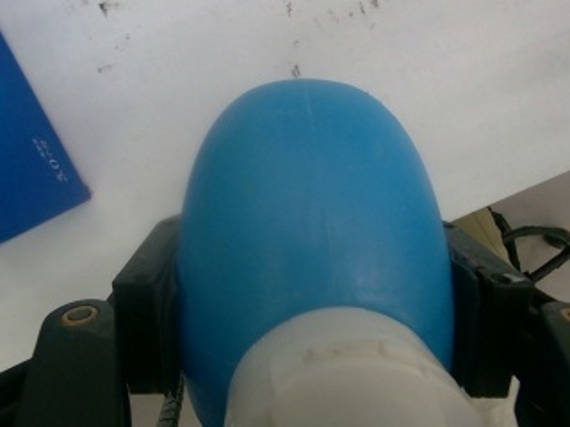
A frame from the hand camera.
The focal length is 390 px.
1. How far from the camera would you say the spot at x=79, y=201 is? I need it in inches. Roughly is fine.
11 in
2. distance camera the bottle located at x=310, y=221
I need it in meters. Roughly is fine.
0.07 m
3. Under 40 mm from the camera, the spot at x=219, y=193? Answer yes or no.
no
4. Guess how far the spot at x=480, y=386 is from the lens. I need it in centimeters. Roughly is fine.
8 cm
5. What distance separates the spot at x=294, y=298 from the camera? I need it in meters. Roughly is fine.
0.07 m
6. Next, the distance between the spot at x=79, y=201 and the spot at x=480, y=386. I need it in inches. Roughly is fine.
11 in
